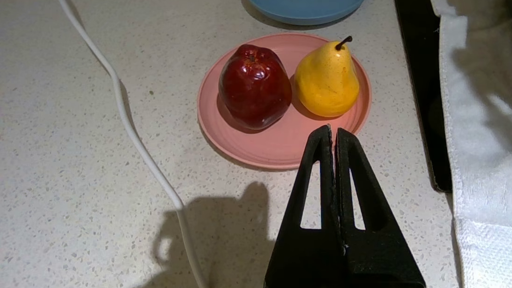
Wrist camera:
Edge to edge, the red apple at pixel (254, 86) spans 2.7 inches.
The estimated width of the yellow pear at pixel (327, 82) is 2.6 inches.
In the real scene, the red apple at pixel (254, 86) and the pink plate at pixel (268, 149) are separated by 3.0 inches, point to point.
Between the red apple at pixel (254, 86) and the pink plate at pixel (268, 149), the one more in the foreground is the red apple.
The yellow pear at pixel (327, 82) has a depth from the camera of 12.4 inches.
